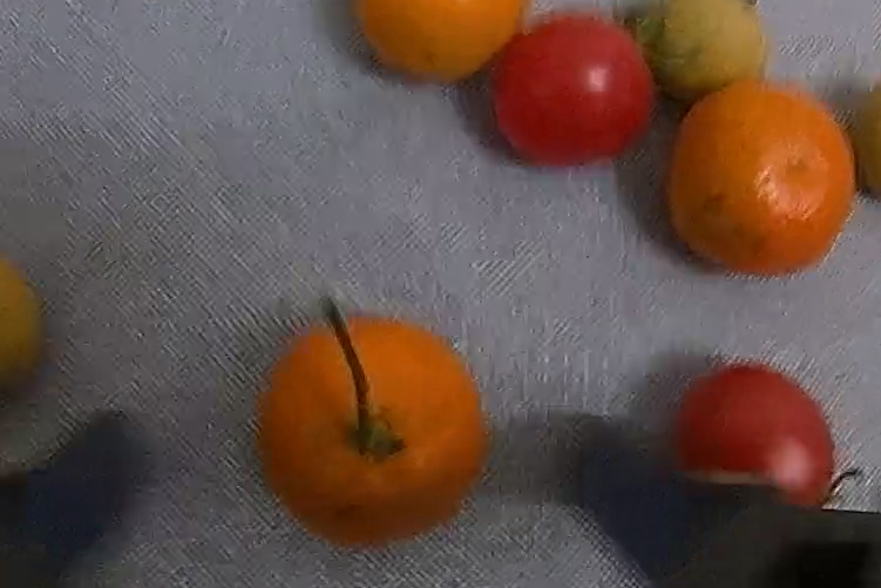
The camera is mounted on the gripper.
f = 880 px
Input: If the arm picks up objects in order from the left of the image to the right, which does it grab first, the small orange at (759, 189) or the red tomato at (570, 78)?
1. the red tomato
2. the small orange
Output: 1.
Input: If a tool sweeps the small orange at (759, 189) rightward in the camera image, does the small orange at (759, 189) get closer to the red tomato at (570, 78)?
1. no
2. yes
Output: 1.
